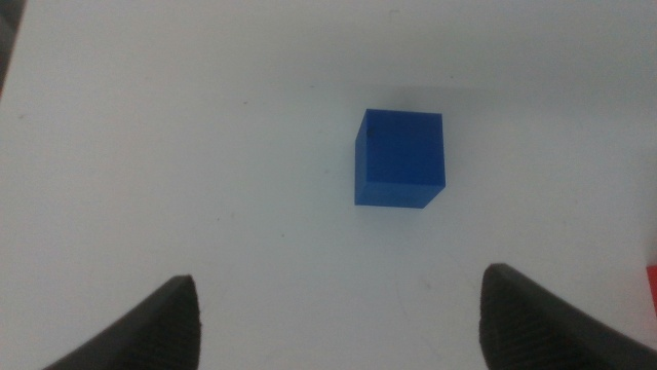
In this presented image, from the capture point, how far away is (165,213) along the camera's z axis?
32.0 centimetres

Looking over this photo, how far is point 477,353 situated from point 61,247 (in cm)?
28.5

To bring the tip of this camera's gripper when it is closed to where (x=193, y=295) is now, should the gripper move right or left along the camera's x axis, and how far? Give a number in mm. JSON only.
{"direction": "left", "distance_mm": 37}

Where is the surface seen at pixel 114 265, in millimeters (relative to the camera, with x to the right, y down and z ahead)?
(-140, 53, 307)

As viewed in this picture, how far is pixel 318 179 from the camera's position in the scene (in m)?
0.339

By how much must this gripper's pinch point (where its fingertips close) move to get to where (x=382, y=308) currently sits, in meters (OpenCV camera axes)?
(0.033, 0.052, 0.195)

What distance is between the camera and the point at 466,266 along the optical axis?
0.328 meters

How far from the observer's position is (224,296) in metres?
0.306

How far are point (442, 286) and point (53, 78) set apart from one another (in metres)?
0.321

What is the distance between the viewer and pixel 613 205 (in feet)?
1.154

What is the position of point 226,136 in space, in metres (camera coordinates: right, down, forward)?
(-0.075, -0.036, 0.343)

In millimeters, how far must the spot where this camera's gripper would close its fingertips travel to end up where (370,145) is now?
186

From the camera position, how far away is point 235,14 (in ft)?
1.250

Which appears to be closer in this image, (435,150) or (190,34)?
(435,150)

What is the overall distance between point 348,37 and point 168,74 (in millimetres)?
146

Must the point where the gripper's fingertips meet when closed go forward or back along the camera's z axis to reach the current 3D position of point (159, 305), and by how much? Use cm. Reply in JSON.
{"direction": "back", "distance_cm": 2.1}

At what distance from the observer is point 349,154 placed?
0.348 meters

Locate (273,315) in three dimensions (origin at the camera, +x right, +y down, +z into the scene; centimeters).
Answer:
(-3.6, 8.5, 30.5)

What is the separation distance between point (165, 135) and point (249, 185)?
0.072 m

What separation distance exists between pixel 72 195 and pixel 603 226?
1.243ft

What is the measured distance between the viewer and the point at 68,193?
32.0cm

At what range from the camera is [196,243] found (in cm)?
31.5

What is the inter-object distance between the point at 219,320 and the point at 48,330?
0.106m
